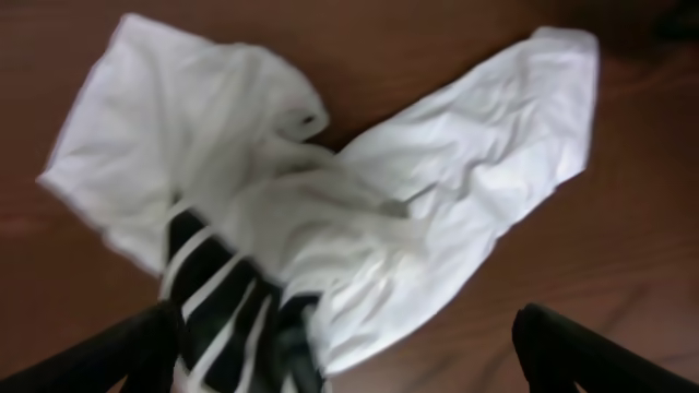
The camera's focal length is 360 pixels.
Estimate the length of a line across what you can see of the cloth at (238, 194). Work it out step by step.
True size ≈ 41.4 cm
Edges: (51, 189), (539, 203)
Size in the image = √((539 - 51)² + (203 - 189)²) = 488 px
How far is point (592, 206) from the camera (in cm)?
33.7
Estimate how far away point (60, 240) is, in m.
0.270
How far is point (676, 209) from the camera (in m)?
0.348
